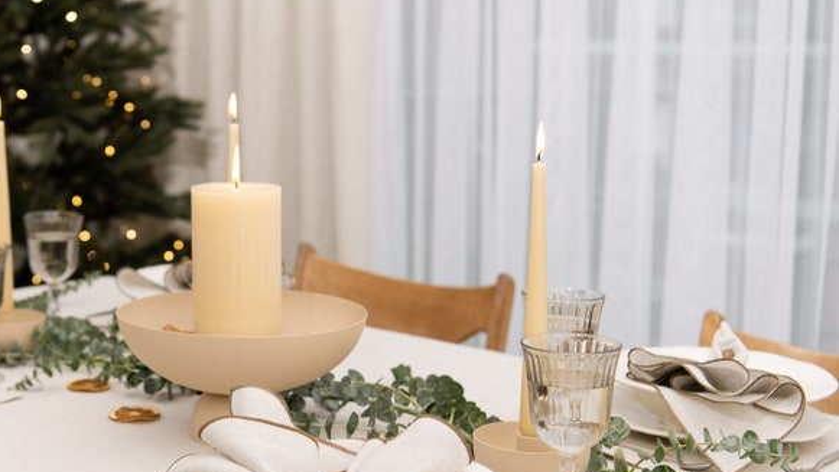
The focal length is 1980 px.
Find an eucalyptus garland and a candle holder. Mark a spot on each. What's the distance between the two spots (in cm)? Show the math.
Eucalyptus garland: pixel (429, 400), depth ~ 189.3 cm
Candle holder: pixel (241, 355), depth ~ 180.2 cm
Difference in the image plane ~ 18.4 cm
Depth difference = 189.3 - 180.2 = 9.1 cm
Total distance = sqrt(difference in the image plane**2 + depth difference**2) = sqrt(18.4**2 + 9.1**2) = 20.5 cm
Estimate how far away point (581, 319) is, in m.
1.769
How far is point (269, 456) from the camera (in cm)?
155.6
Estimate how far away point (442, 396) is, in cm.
189.4
